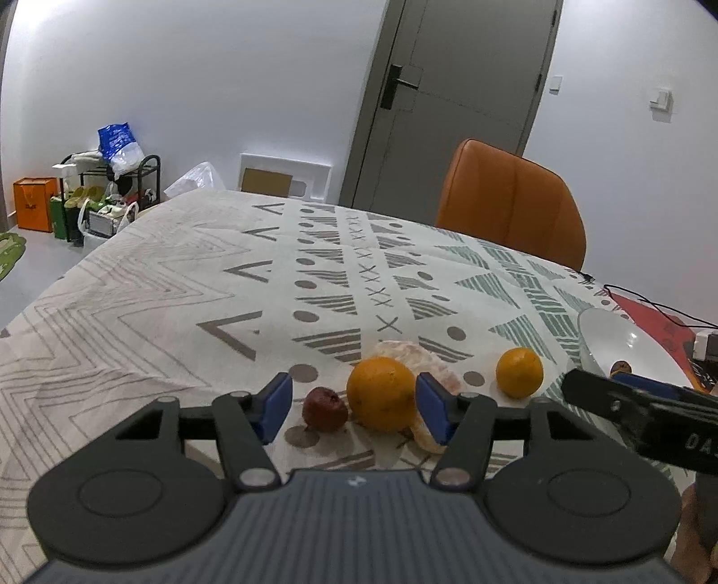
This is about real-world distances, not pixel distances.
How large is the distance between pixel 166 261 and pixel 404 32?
1588 millimetres

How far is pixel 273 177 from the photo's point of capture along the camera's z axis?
1.527 meters

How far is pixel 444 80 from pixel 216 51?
1.126m

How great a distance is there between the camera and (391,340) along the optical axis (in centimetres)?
24.7

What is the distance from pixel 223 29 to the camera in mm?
1120

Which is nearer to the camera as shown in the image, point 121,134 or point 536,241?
point 536,241

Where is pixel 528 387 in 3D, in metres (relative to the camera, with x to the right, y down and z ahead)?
(0.128, 0.065, 0.218)

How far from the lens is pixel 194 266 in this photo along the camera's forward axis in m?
0.271

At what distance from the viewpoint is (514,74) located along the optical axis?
4.245 feet

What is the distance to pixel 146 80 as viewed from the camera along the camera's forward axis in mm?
1199

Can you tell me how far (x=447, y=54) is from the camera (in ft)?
4.119

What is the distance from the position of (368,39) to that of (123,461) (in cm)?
171.3

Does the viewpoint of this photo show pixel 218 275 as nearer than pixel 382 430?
No

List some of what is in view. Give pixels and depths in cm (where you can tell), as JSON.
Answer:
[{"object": "dark red fruit", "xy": [324, 409], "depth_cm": 16.7}, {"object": "peeled orange", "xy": [406, 353]}, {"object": "small orange", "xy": [519, 372], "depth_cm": 21.7}, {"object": "red mat", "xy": [651, 315]}]

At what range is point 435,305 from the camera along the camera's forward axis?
0.958ft

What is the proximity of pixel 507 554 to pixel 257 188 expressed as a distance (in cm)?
169.5

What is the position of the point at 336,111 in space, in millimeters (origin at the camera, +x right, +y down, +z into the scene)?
(-95, -899, 1419)

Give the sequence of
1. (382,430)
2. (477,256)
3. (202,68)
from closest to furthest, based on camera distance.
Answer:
(382,430), (477,256), (202,68)
